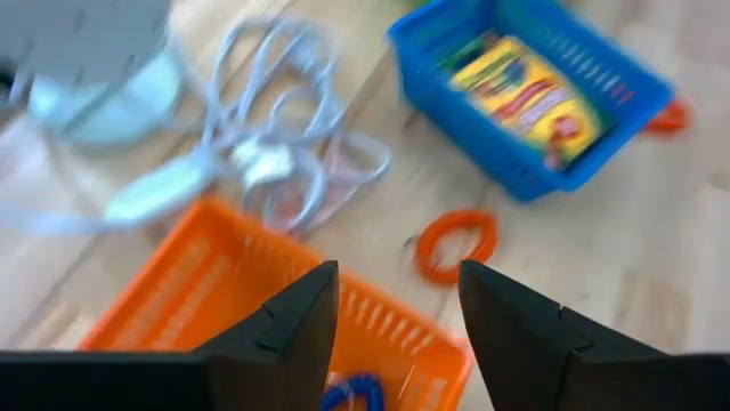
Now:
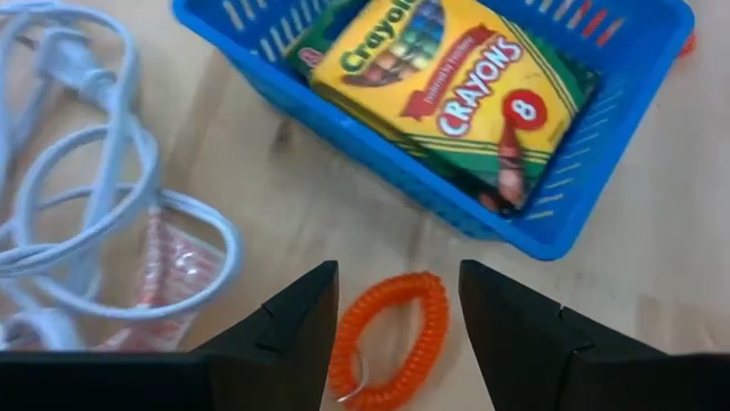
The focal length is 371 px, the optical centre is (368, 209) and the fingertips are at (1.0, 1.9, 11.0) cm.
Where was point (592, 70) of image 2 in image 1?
[613, 118]
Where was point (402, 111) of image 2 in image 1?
[494, 112]
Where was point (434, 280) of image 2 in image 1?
[491, 219]
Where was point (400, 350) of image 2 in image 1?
[463, 253]
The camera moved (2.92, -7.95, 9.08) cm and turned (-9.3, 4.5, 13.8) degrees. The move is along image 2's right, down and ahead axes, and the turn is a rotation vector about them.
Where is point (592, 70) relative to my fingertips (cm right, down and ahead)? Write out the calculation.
Same point in image 1: (613, 118)
Lens distortion: small
With the camera's turn undone = (613, 118) rotated by (9.3, -4.5, -13.8) degrees = (552, 2)
Disparity in y = 2 - 70 = -68 px
Pixels from centre = 2 - 209 = -207 px
Depth = (focal length * move down - pixels from centre * move ahead) / disparity = (371 * (-7.95) - (-207) * 9.08) / (-68) = (-2949.45 - (-1879.56)) / (-68) = -1069.89 / (-68) = 15.7 cm
Right of the camera: about 9.6 cm
Down from the camera: about -6.0 cm
From the fingertips = (right, down, depth) - fingertips = (9.6, -6.0, 15.7) - (1.0, 1.9, 11.0) = (8.6, -7.9, 4.7) cm
Between the fingers? no
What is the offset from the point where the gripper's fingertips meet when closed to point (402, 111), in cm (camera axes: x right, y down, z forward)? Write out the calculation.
Same point in image 1: (494, 112)
Lens distortion: small
With the camera's turn undone = (494, 112) rotated by (9.3, -4.5, -13.8) degrees = (434, 22)
Disparity in y = 22 - 111 = -89 px
Pixels from centre = 22 - 209 = -187 px
Depth = (focal length * move down - pixels from centre * move ahead) / disparity = (371 * (-7.95) - (-187) * 9.08) / (-89) = (-2949.45 - (-1697.96)) / (-89) = -1251.49 / (-89) = 14.1 cm
Right of the camera = (x - centre x) * depth / focal length = (402 - 368) * 14.1 / 371 = 1.3 cm
Down from the camera = (y - centre y) * depth / focal length = (111 - 209) * 14.1 / 371 = -3.7 cm
From the fingertips = (right, down, depth) - fingertips = (1.3, -3.7, 14.1) - (1.0, 1.9, 11.0) = (0.3, -5.6, 3.1) cm
Between the fingers? no
